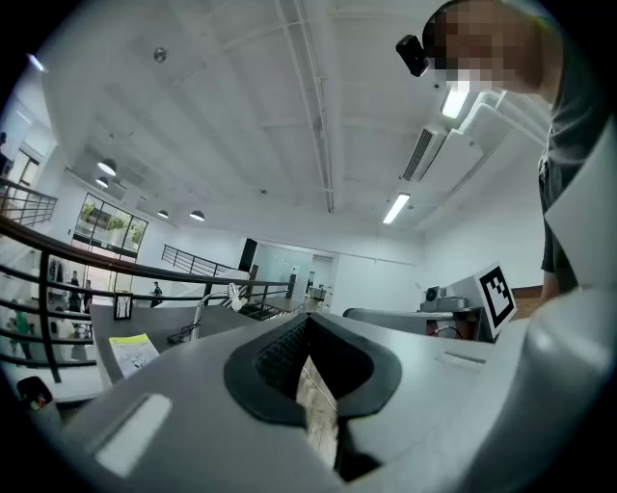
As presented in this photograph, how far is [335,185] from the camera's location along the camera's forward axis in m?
3.16

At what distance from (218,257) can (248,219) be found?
1.93 meters

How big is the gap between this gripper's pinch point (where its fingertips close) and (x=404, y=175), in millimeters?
2379

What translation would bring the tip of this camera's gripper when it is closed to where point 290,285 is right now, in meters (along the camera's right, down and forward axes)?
(-0.521, 1.178, 4.029)

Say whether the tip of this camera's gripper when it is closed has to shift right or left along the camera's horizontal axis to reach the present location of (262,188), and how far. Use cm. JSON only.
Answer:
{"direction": "left", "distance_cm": 103.7}

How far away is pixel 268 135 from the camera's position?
239.7cm

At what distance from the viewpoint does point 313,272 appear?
6.24 m

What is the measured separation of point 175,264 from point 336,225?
7.30 metres

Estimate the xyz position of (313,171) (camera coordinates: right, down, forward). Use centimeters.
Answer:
(13.2, -170.8, 324.5)

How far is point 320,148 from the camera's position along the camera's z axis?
2460 millimetres

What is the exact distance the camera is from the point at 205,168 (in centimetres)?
358.6

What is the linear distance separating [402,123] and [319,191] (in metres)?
2.65

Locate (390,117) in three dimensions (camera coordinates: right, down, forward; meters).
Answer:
(1.169, -1.783, 1.505)

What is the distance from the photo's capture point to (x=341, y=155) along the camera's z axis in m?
2.48

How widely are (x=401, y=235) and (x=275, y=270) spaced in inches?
189.14

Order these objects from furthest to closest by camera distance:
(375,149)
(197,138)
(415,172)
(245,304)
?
(245,304) > (197,138) > (375,149) > (415,172)

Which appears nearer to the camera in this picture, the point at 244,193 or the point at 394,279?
the point at 394,279

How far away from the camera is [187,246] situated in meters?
5.57

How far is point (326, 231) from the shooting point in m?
4.43

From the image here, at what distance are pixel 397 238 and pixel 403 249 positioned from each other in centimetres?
38.0

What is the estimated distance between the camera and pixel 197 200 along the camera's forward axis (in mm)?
5323

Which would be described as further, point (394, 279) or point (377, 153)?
point (394, 279)

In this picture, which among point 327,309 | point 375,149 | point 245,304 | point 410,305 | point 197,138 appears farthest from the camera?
point 327,309

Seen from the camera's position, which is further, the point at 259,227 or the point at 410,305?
the point at 259,227

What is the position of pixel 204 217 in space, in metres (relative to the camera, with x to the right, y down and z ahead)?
(-4.573, -1.173, 5.603)

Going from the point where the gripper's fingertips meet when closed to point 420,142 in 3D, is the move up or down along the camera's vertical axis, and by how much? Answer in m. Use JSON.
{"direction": "up", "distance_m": 1.206}

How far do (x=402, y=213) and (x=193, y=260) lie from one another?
768.2 centimetres
